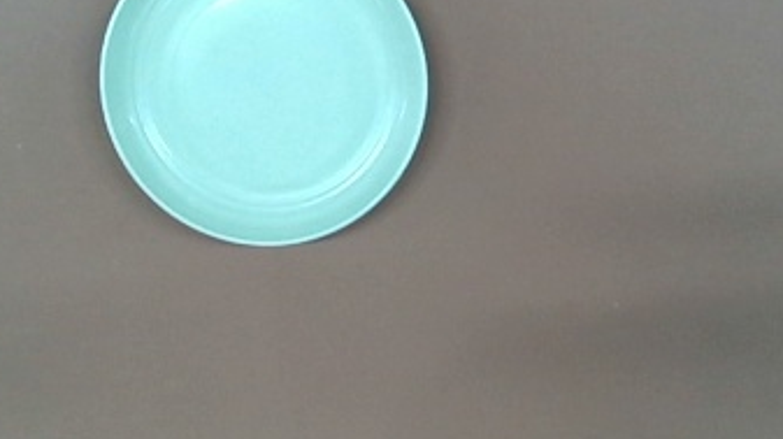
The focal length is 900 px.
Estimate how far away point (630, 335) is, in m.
0.614
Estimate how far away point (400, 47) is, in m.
0.550
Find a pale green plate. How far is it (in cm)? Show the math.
Pixel: (263, 82)
Opposite edges: (98, 83), (430, 83)
Span in pixels = 430 - 98 = 332 px
Actual span ≈ 20.1 cm
Depth = focal length × actual span / span in pixels = 900 × 20.1 / 332 = 54.5 cm
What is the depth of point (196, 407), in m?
0.624
